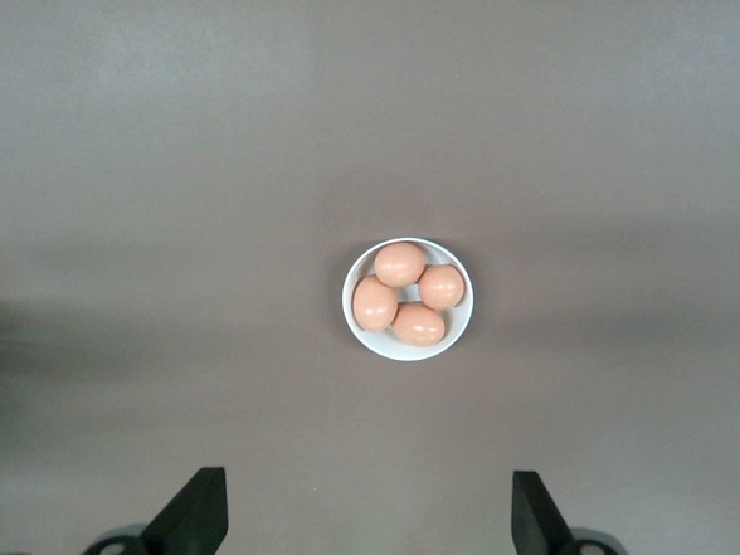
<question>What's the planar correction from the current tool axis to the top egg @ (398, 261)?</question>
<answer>right by 7 millimetres and up by 66 millimetres</answer>
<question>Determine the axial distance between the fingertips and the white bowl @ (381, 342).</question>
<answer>roughly 306 millimetres</answer>
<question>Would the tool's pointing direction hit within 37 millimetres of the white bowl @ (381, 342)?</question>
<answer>yes</answer>
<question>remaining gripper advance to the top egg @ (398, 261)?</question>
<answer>roughly 275 millimetres</answer>
